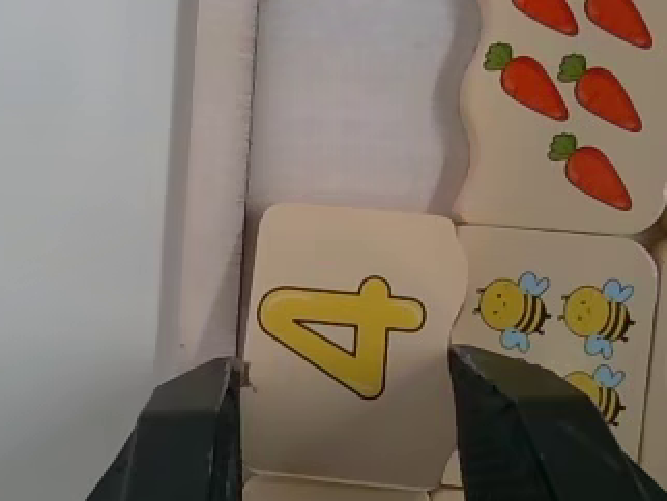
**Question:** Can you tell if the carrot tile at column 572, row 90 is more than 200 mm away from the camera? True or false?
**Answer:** false

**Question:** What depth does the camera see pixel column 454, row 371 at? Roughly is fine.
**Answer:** approximately 10 cm

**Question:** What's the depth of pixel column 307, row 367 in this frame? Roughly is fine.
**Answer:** approximately 11 cm

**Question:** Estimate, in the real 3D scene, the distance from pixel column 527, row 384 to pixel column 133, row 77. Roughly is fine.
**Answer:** approximately 7 cm

